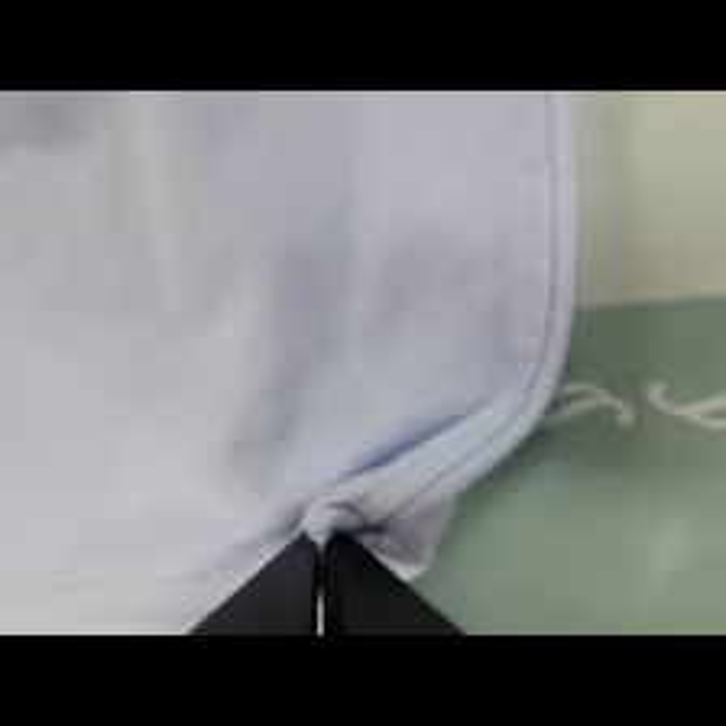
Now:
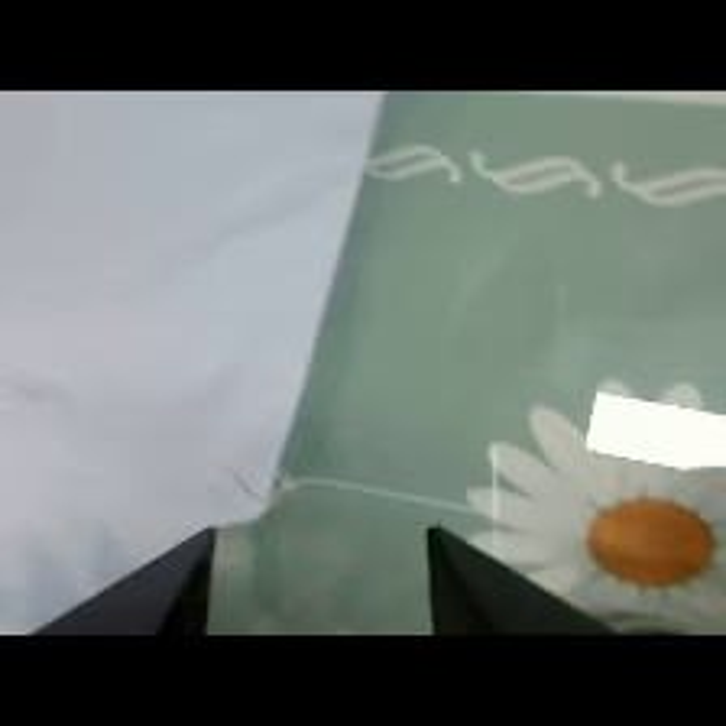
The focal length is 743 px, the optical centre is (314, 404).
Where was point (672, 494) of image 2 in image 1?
out of view
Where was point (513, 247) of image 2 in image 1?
out of view
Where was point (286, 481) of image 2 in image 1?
out of view
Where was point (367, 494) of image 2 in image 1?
out of view
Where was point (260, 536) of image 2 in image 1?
out of view
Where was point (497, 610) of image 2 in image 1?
on the gripper
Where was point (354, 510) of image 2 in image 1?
out of view
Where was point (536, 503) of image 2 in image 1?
out of view
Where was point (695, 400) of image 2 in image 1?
out of view
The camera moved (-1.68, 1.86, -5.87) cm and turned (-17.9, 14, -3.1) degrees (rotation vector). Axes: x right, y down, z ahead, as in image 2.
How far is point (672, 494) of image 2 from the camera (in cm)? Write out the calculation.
Match in image 1: out of view, so can't triangulate
Estimated depth ≈ 24.5 cm
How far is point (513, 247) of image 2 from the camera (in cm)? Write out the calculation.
Match in image 1: out of view, so can't triangulate
Estimated depth ≈ 21.7 cm
